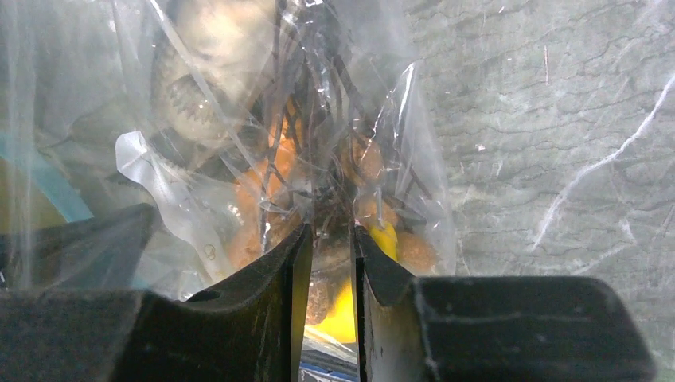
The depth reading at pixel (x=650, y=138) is 117 mm.
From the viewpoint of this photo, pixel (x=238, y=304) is 63 mm away.
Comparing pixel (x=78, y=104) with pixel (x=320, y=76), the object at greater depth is pixel (x=78, y=104).
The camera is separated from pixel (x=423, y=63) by 135 mm.
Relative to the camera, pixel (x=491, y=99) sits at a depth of 132 mm.
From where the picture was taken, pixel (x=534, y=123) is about 130 mm away.
